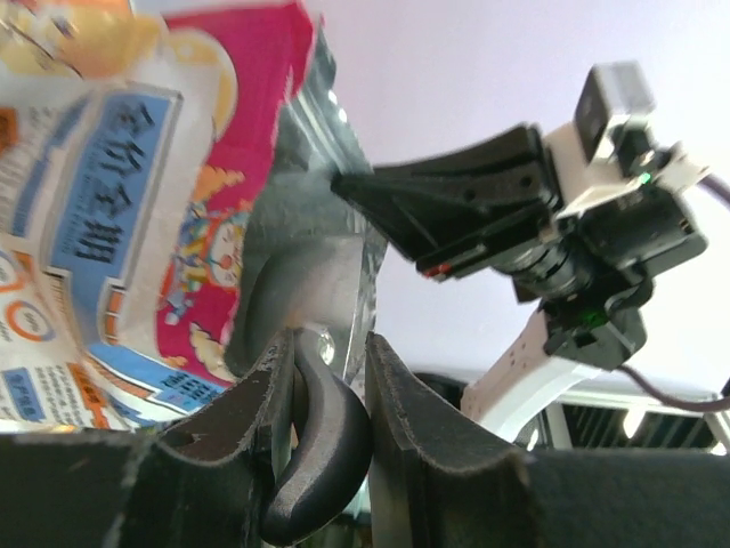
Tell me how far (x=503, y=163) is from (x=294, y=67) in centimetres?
15.6

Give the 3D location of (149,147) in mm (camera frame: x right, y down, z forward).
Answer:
(-82, -48, 184)

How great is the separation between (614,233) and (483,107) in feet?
1.306

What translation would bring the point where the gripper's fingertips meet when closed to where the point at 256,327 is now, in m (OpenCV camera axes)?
(-0.031, 0.001, 0.033)

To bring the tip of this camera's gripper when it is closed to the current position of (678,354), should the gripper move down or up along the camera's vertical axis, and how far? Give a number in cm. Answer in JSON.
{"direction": "down", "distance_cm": 11.8}

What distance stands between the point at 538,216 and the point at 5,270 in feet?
0.898

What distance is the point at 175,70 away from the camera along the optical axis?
193 millimetres

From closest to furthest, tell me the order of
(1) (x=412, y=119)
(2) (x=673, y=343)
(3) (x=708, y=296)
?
(1) (x=412, y=119)
(3) (x=708, y=296)
(2) (x=673, y=343)

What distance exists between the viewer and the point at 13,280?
0.207 m

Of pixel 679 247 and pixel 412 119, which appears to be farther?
pixel 412 119

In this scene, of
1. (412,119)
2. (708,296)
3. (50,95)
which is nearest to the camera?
(50,95)

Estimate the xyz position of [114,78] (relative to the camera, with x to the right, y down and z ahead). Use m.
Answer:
(-0.105, -0.082, 0.200)

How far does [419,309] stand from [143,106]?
2.277 feet

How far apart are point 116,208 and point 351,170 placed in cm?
14.9

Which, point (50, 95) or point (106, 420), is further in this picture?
point (106, 420)

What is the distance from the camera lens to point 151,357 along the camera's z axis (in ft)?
0.592

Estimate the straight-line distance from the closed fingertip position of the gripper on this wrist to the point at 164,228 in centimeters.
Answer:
7.7

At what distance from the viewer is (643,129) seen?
0.860 ft

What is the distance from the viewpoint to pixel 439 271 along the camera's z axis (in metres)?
0.329

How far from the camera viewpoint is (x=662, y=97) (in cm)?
64.7

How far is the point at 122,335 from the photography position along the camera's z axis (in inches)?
6.81

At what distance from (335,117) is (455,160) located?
3.79 inches

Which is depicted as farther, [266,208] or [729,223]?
[729,223]

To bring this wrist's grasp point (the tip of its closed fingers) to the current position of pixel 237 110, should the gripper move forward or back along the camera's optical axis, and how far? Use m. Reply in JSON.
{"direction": "forward", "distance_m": 0.038}

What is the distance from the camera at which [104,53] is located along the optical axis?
20.6cm

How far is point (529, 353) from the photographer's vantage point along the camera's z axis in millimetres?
461

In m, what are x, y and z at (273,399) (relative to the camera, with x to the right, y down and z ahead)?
(-0.019, 0.026, 0.100)
